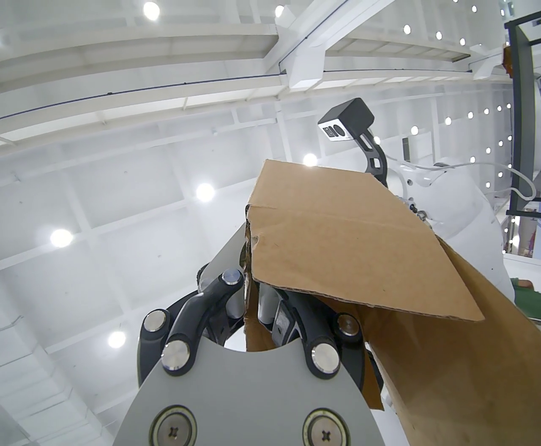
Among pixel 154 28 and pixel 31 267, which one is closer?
pixel 154 28

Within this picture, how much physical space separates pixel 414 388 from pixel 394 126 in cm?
501.6

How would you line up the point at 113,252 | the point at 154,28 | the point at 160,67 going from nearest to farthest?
1. the point at 154,28
2. the point at 160,67
3. the point at 113,252

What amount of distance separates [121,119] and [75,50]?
0.825m

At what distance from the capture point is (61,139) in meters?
2.529

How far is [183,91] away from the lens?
250.5cm

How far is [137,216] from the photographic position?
3059 millimetres

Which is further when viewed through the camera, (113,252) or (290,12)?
(113,252)

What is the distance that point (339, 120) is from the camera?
0.694ft

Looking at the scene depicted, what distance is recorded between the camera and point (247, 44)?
2.757 meters

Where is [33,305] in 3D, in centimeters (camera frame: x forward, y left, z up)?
(316.8, 372.7, -150.4)

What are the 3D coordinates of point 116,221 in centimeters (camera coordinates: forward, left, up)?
(303.2, 211.6, -10.6)

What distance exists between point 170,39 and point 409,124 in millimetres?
4454

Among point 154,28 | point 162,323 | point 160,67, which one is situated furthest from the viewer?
point 160,67

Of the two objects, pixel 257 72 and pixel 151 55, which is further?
pixel 257 72

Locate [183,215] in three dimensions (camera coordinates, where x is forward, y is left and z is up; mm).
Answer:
(3216, 1187, -13)

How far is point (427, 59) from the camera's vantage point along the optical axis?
3759mm

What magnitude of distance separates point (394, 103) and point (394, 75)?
0.562 meters

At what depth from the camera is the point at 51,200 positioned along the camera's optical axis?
2.859 m

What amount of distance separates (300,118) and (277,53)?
0.995 meters

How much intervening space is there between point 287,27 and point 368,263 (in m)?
3.671

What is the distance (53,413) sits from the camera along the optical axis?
3308 millimetres

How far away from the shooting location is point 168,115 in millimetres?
2768
